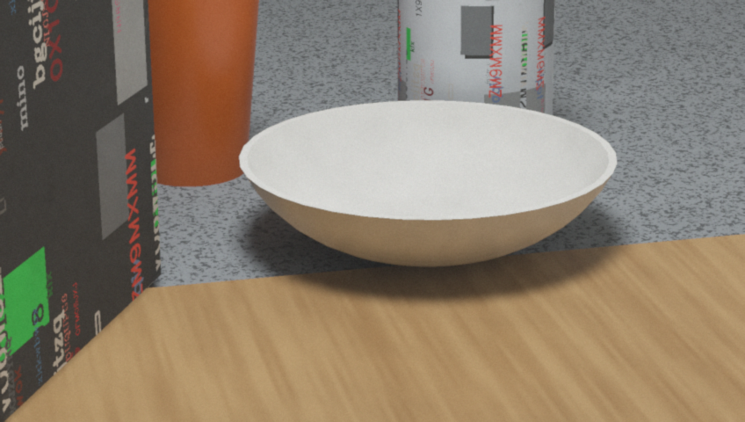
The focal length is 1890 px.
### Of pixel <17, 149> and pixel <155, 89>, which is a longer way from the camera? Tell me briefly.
Pixel <155, 89>.

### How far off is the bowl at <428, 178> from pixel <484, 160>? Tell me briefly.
Close to 2.5 cm.

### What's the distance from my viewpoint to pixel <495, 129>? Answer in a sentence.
The camera is 78.7 cm from pixel <495, 129>.

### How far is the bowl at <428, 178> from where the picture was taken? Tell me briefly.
Estimated at 78.2 cm.

